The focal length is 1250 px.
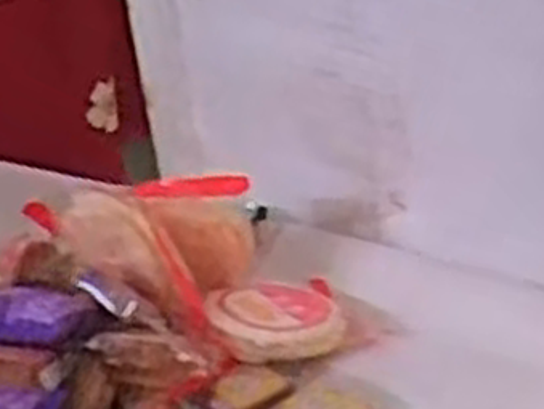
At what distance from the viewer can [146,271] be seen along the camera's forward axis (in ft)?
2.221

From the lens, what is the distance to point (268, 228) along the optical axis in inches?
32.13

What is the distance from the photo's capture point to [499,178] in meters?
0.720

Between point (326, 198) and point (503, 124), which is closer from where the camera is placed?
point (503, 124)

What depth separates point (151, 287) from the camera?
2.235 ft

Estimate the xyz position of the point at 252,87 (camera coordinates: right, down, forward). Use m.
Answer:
(-0.012, -0.074, 0.802)

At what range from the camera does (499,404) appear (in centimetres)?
65.5

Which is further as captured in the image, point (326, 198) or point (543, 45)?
point (326, 198)

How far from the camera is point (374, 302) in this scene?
73.2cm

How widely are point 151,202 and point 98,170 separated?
579mm

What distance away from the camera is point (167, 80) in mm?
824

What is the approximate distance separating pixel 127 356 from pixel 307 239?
7.20 inches

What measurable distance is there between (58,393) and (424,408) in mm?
188

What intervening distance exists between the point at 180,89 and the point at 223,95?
0.031m

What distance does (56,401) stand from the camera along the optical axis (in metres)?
0.617

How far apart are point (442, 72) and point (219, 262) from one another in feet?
0.557

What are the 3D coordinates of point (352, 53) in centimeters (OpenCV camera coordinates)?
(4.9, -9.1, 75.9)

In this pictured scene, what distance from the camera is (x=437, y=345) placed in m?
0.698

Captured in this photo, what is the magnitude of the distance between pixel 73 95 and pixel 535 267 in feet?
2.157

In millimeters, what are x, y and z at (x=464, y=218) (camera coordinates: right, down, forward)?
(116, 9, 746)
